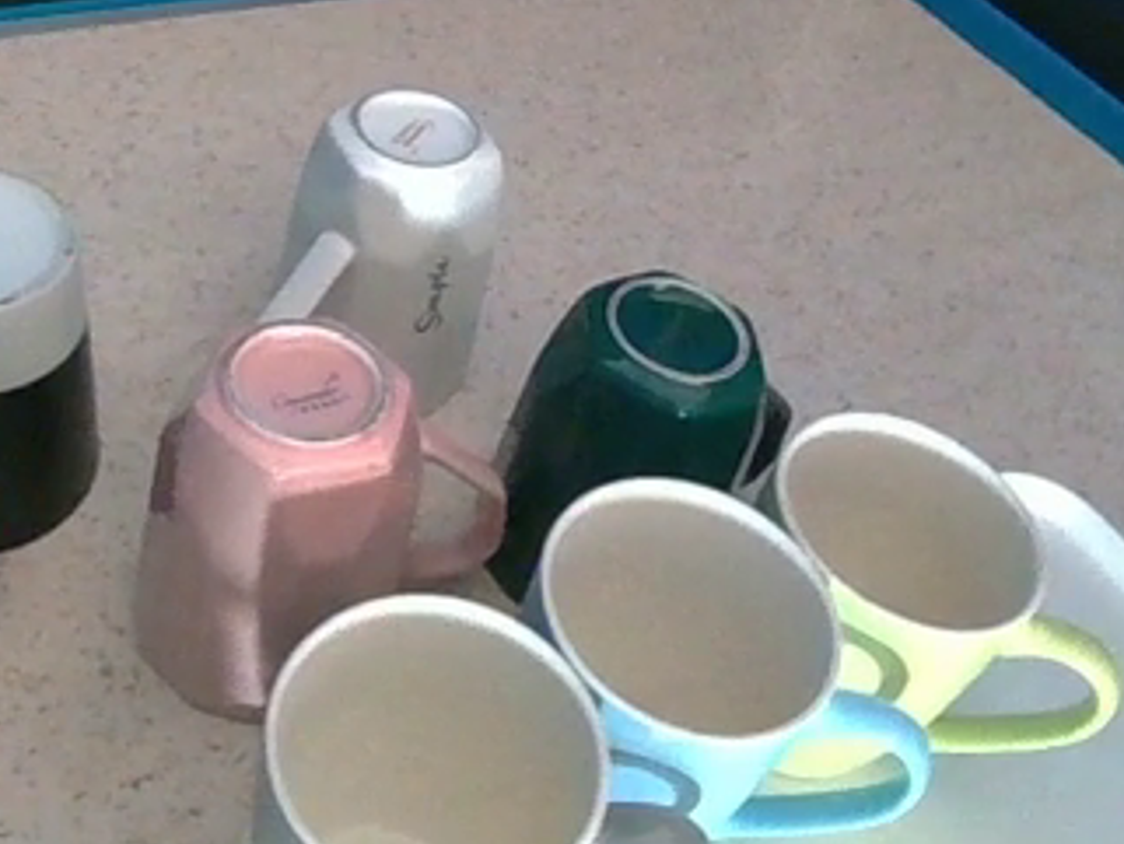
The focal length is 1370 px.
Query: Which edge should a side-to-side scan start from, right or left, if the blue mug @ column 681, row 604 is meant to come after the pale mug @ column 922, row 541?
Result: right
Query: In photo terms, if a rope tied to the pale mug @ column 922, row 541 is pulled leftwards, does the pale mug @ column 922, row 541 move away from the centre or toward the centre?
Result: toward the centre
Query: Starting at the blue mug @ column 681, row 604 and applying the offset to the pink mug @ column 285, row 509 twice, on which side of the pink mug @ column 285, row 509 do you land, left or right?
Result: left
